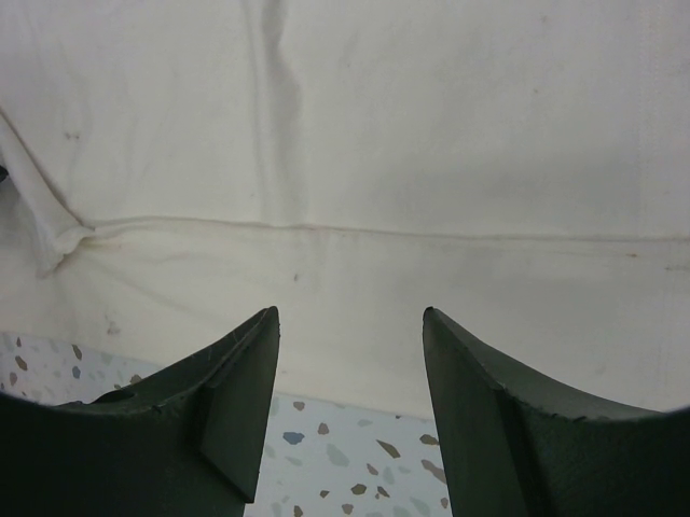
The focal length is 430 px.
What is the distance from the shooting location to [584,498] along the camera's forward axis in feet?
0.17

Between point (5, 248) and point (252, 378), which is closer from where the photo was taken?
point (252, 378)

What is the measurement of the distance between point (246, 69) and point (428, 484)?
0.29 metres

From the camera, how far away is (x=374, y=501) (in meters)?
0.30

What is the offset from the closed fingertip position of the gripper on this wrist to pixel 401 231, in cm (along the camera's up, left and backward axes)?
(3.8, -2.9, -9.8)

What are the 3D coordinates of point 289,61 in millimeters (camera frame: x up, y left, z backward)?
(121, 38, -251)

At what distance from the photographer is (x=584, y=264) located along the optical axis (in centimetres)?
21.2

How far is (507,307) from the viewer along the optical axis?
0.765 feet

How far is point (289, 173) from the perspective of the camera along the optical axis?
269 mm

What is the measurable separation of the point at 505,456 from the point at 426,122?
0.633ft

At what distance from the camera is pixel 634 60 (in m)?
0.18

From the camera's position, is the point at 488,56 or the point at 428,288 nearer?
the point at 488,56

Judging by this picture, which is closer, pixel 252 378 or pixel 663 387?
pixel 252 378

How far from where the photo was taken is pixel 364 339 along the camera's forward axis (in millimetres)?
275

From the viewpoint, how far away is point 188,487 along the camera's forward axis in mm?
69

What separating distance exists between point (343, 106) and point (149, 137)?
0.520 ft

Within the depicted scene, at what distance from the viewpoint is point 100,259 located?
1.197 ft

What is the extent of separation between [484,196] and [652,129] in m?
0.08

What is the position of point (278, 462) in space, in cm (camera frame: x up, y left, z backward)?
(-15.7, 5.9, -33.5)

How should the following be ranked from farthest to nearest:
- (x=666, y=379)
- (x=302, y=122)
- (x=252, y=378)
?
(x=302, y=122) > (x=666, y=379) > (x=252, y=378)

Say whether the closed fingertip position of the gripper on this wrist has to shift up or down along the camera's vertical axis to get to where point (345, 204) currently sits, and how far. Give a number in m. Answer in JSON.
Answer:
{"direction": "up", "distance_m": 0.055}

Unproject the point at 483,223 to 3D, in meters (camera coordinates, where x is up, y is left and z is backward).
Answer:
(0.022, -0.070, -0.228)

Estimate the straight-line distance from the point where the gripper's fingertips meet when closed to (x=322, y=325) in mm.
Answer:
140

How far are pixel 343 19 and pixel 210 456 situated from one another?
231 millimetres

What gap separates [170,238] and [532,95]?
264 mm

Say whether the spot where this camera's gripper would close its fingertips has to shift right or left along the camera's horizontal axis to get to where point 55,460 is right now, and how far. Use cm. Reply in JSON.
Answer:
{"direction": "left", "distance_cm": 2.9}

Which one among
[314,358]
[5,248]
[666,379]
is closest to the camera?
[666,379]
